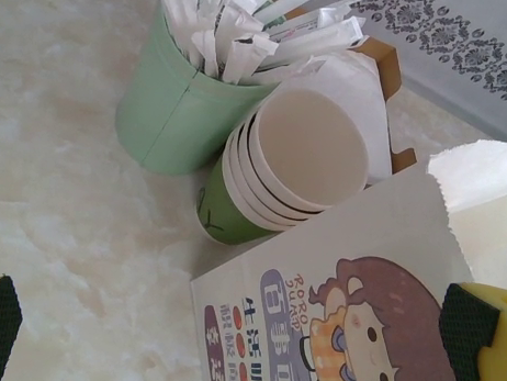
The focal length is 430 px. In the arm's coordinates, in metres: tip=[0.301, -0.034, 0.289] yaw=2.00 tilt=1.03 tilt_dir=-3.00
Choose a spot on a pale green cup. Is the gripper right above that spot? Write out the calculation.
Pale green cup: pixel (179, 113)
Where the gripper would land: (67, 360)
Gap right in the image ≈ 0.037 m
Gap up in the image ≈ 0.159 m
Image right, in the arm's axes = (cos(yaw), sin(yaw)) = (cos(2.00), sin(2.00)) = (-0.416, 0.909)
Image up, in the arm's axes = (-sin(yaw), cos(yaw)) = (-0.909, -0.416)
Move = gap right × image right + gap up × image up = 0.037 × (-0.416, 0.909) + 0.159 × (-0.909, -0.416) = (-0.160, -0.033) m
Goal = tip + move = (0.301, -0.034) + (-0.160, -0.033) = (0.141, -0.067) m
Length of the move = √((-0.160)² + (-0.033)²) = 0.163 m
Lined up (within 0.02 m)? 0.163 ≥ 0.02, so no
